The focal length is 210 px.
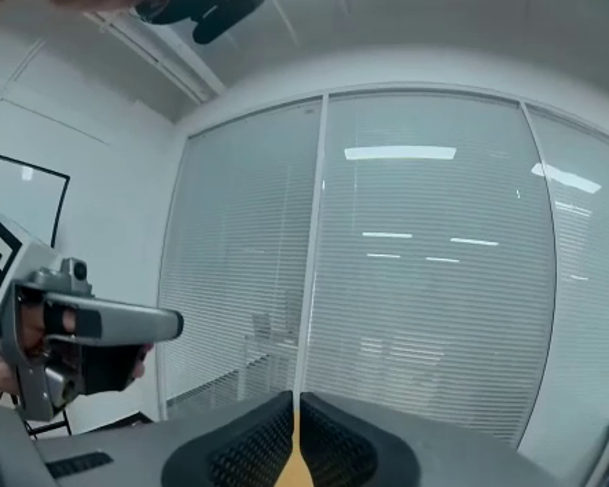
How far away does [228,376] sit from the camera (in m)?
0.950

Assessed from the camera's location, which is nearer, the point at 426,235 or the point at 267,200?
the point at 426,235

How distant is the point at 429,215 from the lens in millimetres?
861

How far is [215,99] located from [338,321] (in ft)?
6.584

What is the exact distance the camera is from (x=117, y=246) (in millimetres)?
1185

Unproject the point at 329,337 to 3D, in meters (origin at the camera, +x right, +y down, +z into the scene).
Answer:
(0.116, 0.419, 0.864)

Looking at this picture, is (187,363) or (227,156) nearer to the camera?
(187,363)

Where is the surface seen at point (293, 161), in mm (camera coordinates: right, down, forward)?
(-58, -458, 1156)

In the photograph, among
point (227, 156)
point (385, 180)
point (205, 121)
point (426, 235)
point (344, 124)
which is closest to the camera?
point (426, 235)

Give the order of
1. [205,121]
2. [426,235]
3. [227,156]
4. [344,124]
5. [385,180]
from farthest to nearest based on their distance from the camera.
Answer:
[205,121] > [227,156] > [344,124] > [385,180] > [426,235]

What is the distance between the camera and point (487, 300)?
2.275 feet

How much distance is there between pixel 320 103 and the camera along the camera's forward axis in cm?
121.0

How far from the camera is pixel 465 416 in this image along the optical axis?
57.3cm

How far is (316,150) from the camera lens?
1124 mm

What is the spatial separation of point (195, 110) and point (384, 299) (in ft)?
7.054

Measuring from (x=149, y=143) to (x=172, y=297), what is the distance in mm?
1260

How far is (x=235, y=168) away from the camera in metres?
1.294

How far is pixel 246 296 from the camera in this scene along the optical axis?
1.046 meters

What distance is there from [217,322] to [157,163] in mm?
1395

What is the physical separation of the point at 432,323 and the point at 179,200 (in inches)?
68.87

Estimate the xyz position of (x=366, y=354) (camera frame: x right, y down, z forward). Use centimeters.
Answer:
(27.6, 46.9, 79.7)

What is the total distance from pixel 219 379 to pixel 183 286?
639 mm

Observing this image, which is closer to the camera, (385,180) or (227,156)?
(385,180)
